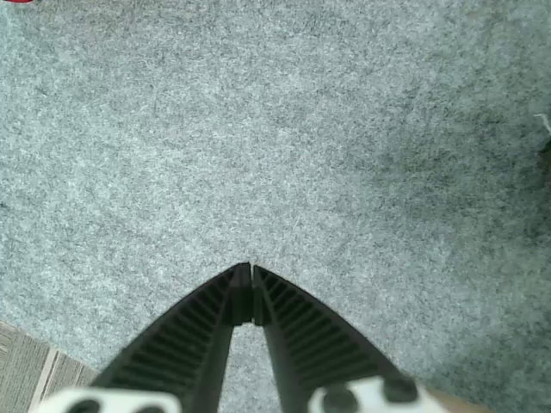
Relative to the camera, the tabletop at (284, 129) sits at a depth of 224 mm.
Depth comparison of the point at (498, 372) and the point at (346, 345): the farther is the point at (498, 372).
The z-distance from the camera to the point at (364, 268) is 225 mm.
